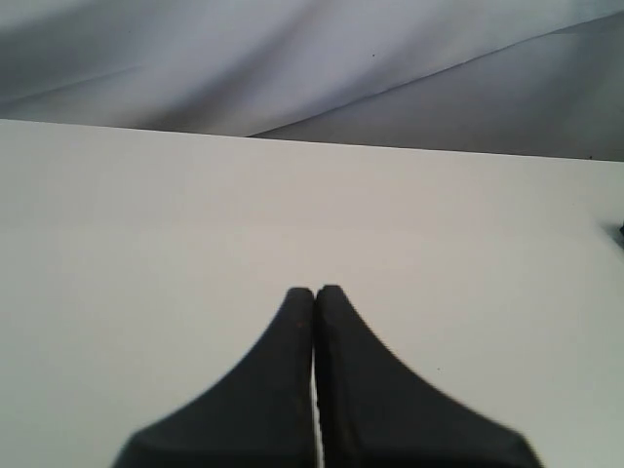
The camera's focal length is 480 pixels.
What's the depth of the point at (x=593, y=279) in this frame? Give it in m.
0.468 metres

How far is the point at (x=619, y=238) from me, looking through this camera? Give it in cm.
53.5 centimetres

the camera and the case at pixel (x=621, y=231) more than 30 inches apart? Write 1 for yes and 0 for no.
0

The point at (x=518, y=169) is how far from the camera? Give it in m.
0.667 metres

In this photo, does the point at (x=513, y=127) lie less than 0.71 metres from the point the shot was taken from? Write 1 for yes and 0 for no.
0

